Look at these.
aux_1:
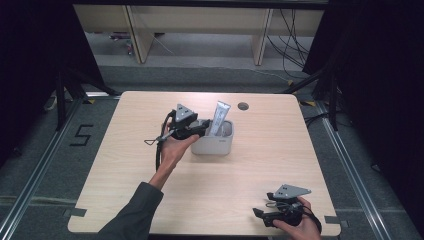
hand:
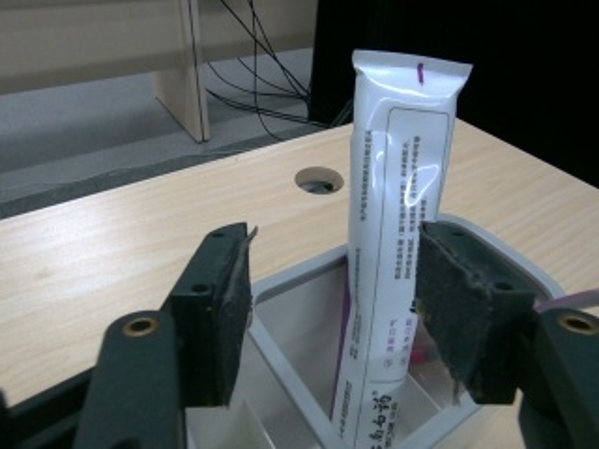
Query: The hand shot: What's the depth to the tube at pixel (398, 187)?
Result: about 6.0 inches
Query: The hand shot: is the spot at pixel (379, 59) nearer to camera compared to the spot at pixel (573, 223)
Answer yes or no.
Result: yes
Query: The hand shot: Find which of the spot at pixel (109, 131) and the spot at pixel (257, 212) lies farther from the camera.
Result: the spot at pixel (109, 131)
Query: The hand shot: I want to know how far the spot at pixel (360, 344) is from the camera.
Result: about 6.4 inches
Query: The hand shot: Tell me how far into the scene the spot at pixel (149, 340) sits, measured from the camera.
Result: about 2.5 inches
